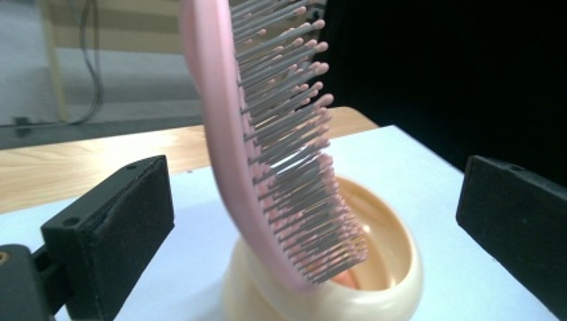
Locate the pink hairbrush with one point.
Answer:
(221, 134)

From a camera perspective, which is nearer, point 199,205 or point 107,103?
point 199,205

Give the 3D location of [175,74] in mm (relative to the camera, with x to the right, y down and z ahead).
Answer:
(-702, -566, 1911)

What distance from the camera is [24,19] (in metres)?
1.94

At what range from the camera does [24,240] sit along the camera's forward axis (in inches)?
7.76

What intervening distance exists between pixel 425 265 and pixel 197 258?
8.61 inches

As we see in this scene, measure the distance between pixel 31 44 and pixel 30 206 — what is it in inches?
81.78

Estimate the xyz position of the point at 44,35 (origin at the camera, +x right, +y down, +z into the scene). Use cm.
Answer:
(-90.1, -47.3, 109.2)

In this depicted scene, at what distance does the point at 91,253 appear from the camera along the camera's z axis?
0.06 metres

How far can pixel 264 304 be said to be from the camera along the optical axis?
0.472 feet

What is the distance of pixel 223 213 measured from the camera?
265mm

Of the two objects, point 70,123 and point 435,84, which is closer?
point 435,84

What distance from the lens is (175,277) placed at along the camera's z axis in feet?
0.68

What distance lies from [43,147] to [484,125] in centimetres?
114.0

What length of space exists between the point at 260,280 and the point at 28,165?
0.873 ft

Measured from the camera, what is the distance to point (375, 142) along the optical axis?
1.501ft

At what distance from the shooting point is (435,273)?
0.28 meters

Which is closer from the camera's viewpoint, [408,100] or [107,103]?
[408,100]
